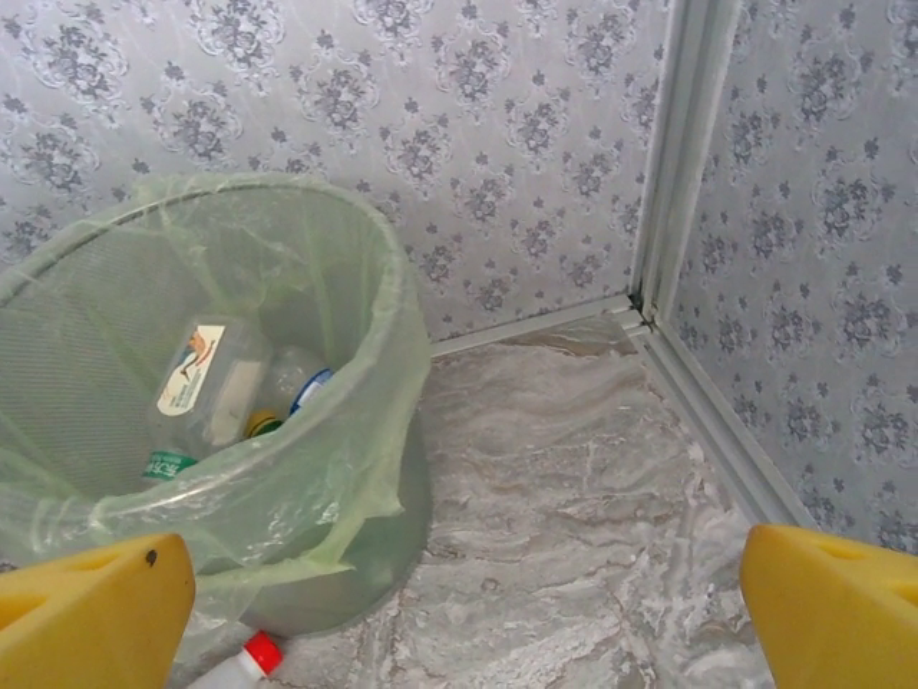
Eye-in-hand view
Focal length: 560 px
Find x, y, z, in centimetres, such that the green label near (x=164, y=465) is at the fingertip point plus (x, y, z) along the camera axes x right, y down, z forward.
(-21.1, 5.0, 30.0)
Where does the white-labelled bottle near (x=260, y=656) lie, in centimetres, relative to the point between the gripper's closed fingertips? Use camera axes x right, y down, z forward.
(-15.5, 20.3, 33.2)
